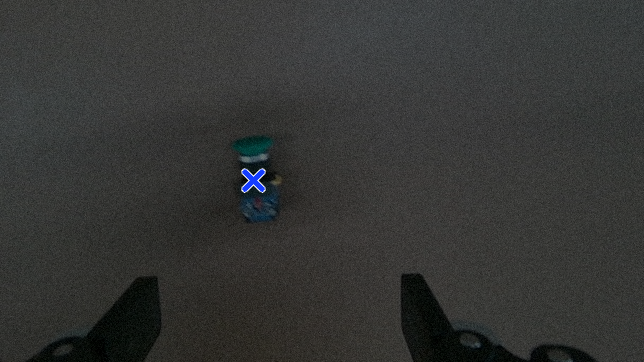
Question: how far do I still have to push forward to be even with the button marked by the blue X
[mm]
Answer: The button marked by the blue X: 223 millimetres.

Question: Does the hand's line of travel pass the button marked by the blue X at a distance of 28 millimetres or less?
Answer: Nope

